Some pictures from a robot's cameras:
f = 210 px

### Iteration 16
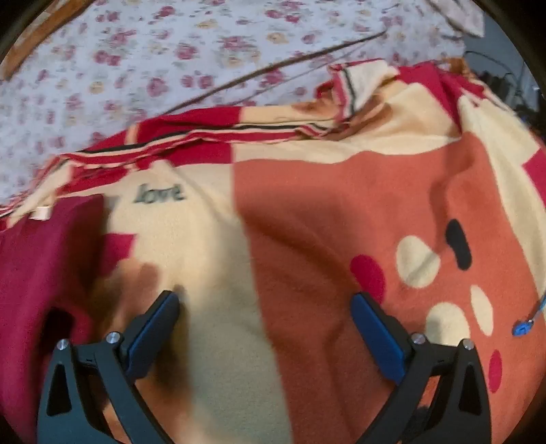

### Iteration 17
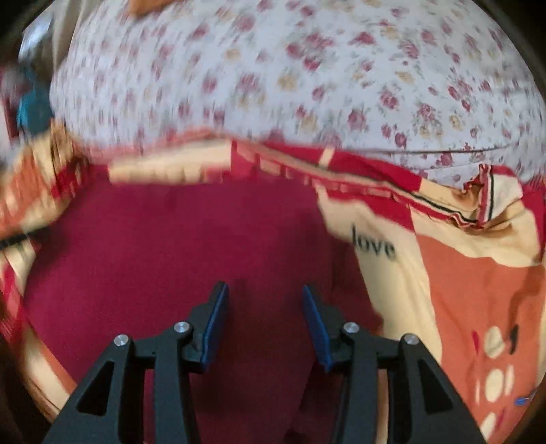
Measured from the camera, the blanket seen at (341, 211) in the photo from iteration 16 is 13.8 centimeters away.
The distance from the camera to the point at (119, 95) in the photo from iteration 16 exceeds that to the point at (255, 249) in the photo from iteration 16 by 6.2 centimeters.
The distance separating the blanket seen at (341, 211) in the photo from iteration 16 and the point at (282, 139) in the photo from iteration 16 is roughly 12.4 centimeters.
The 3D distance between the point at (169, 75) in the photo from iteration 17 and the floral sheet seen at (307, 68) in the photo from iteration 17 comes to 22.2 centimeters.
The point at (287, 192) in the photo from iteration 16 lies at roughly 15.4 centimeters from the camera.
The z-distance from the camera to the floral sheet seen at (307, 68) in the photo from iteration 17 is 20.9 centimeters.
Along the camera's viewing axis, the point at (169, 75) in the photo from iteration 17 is 24.7 centimeters out.
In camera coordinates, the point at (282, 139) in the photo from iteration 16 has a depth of 21.6 centimeters.
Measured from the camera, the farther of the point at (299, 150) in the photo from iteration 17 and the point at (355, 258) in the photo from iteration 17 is the point at (299, 150) in the photo from iteration 17.
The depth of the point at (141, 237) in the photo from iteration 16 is 13.6 centimeters.
